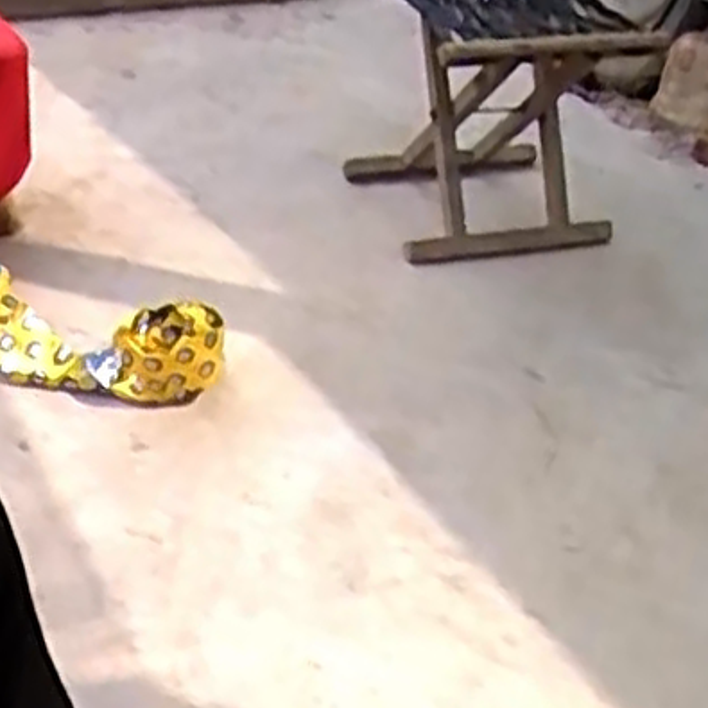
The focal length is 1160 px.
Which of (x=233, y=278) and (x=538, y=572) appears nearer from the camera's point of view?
(x=538, y=572)

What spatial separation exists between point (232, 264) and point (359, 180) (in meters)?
0.325

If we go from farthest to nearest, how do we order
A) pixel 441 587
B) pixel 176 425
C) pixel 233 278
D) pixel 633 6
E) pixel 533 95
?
1. pixel 633 6
2. pixel 533 95
3. pixel 233 278
4. pixel 176 425
5. pixel 441 587

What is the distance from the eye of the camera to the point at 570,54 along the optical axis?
140.6 centimetres

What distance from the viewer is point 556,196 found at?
69.23 inches

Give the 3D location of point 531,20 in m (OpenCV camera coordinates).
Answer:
(0.232, -0.437, 1.539)

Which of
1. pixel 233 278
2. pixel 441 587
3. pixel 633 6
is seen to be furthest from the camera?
pixel 633 6

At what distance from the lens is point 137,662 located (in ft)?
3.112

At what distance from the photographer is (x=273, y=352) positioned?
52.33 inches

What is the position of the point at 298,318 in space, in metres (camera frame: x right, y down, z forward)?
(-0.065, -0.042, 1.348)

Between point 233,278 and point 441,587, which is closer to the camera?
point 441,587

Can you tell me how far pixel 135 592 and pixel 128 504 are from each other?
0.117 metres

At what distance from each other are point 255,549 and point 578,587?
31.2 cm

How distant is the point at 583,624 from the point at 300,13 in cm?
147.3

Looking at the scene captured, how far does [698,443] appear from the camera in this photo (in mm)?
1269

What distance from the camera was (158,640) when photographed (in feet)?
3.192

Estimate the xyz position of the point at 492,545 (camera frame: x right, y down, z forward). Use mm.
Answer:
(137, 191, 1160)

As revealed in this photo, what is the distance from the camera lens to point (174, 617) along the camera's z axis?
1002mm

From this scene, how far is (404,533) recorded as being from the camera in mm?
1126

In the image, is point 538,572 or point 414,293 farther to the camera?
point 414,293

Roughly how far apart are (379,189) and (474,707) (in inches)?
34.64

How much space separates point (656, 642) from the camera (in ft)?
3.493

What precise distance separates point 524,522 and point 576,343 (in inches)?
12.53
